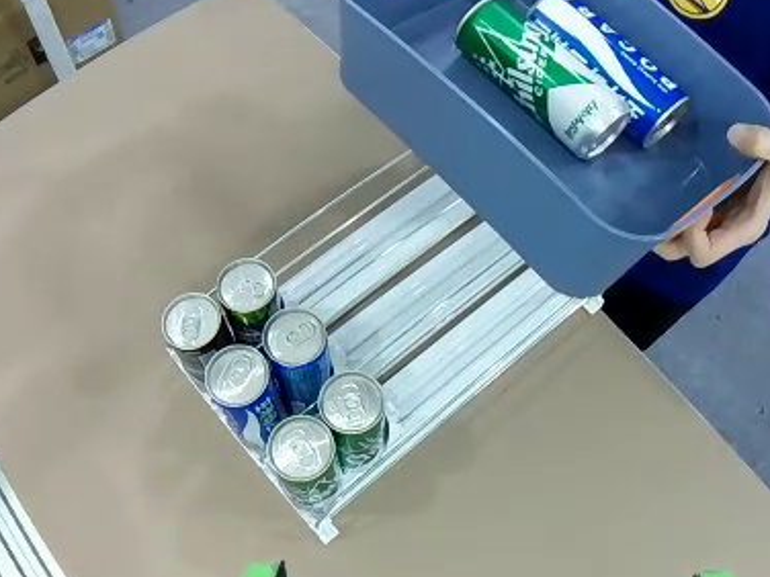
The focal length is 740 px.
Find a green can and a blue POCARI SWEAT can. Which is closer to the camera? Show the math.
Green can: pixel (515, 50), depth: about 47.5 cm
Blue POCARI SWEAT can: pixel (238, 381), depth: about 55.5 cm
Comparison: 47.5 < 55.5
Closer to the camera: green can
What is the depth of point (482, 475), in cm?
69.6
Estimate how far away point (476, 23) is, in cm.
47.6
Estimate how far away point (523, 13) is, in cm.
48.1
